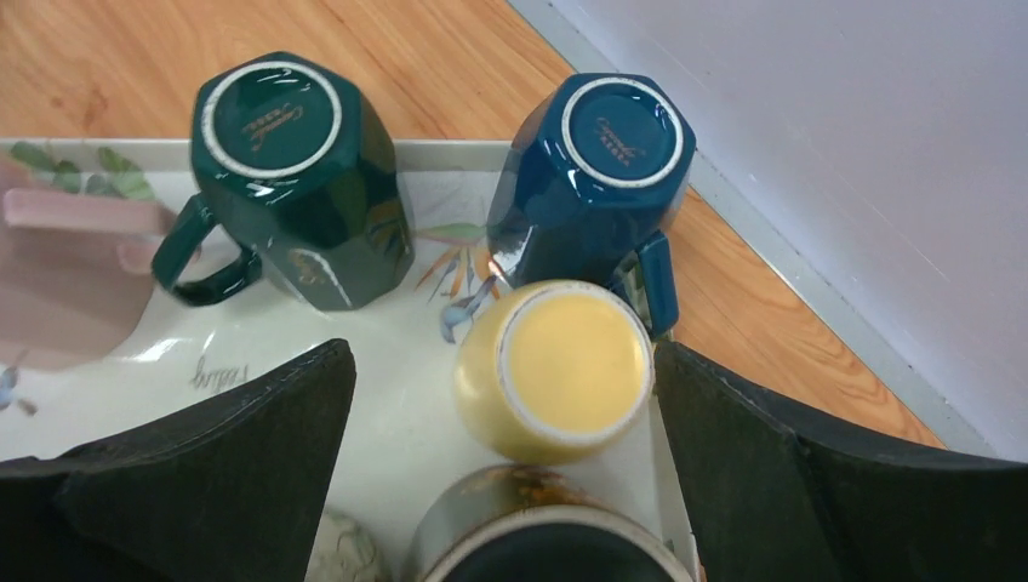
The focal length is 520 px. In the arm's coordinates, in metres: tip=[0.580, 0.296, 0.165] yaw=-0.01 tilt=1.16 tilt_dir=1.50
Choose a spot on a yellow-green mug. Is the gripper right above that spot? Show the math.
Yellow-green mug: at (554, 357)
Spot straight below the gripper: (478, 368)
Gap right in the image ≈ 0.025 m
Gap up in the image ≈ 0.003 m
Image right, in the arm's axes = (cos(yaw), sin(yaw)) = (cos(-0.01), sin(-0.01)) = (1.000, -0.010)
Image up, in the arm's axes = (-sin(yaw), cos(yaw)) = (0.010, 1.000)
Move = gap right * image right + gap up * image up = 0.025 * (1.000, -0.010) + 0.003 * (0.010, 1.000) = (0.025, 0.003) m
Goal = tip + move = (0.580, 0.296) + (0.025, 0.003) = (0.605, 0.299) m
Distance to move = sqrt(0.025^2 + 0.003^2) = 0.025 m
Lined up (within 0.02 m)? 0.025 >= 0.02, so no
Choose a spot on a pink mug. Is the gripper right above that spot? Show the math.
Pink mug: at (76, 247)
Spot straight below the gripper: (478, 368)
Gap right in the image ≈ -0.173 m
Gap up in the image ≈ 0.055 m
Image right, in the arm's axes = (cos(yaw), sin(yaw)) = (cos(-0.01), sin(-0.01)) = (1.000, -0.010)
Image up, in the arm's axes = (-sin(yaw), cos(yaw)) = (0.010, 1.000)
Move = gap right * image right + gap up * image up = -0.173 * (1.000, -0.010) + 0.055 * (0.010, 1.000) = (-0.172, 0.057) m
Goal = tip + move = (0.580, 0.296) + (-0.172, 0.057) = (0.408, 0.353) m
Distance to move = sqrt((-0.172)^2 + 0.057^2) = 0.181 m
Lined up (within 0.02 m)? 0.181 >= 0.02, so no
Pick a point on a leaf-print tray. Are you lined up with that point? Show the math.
Leaf-print tray: at (198, 351)
Spot straight below the gripper: (478, 368)
Gap right in the image ≈ -0.138 m
Gap up in the image ≈ 0.019 m
Image right, in the arm's axes = (cos(yaw), sin(yaw)) = (cos(-0.01), sin(-0.01)) = (1.000, -0.010)
Image up, in the arm's axes = (-sin(yaw), cos(yaw)) = (0.010, 1.000)
Move = gap right * image right + gap up * image up = -0.138 * (1.000, -0.010) + 0.019 * (0.010, 1.000) = (-0.138, 0.020) m
Goal = tip + move = (0.580, 0.296) + (-0.138, 0.020) = (0.442, 0.316) m
Distance to move = sqrt((-0.138)^2 + 0.020^2) = 0.139 m
Lined up (within 0.02 m)? 0.139 >= 0.02, so no
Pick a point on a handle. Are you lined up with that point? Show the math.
Handle: at (205, 291)
Spot straight below the gripper: (478, 368)
Gap right in the image ≈ -0.126 m
Gap up in the image ≈ 0.043 m
Image right, in the arm's axes = (cos(yaw), sin(yaw)) = (cos(-0.01), sin(-0.01)) = (1.000, -0.010)
Image up, in the arm's axes = (-sin(yaw), cos(yaw)) = (0.010, 1.000)
Move = gap right * image right + gap up * image up = -0.126 * (1.000, -0.010) + 0.043 * (0.010, 1.000) = (-0.126, 0.044) m
Goal = tip + move = (0.580, 0.296) + (-0.126, 0.044) = (0.454, 0.340) m
Distance to move = sqrt((-0.126)^2 + 0.044^2) = 0.133 m
Lined up (within 0.02 m)? 0.133 >= 0.02, so no
